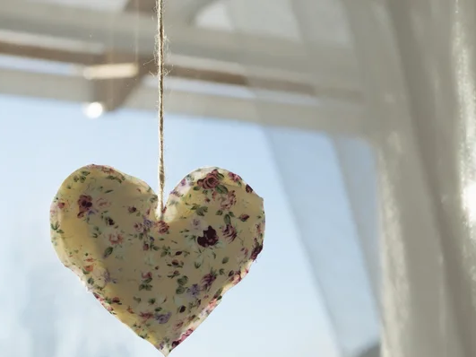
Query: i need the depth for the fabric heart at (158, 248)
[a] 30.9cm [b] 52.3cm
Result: [b] 52.3cm
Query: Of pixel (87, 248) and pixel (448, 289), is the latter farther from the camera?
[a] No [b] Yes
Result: [b] Yes
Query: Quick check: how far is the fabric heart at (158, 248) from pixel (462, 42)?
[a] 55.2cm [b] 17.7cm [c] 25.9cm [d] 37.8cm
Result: [c] 25.9cm
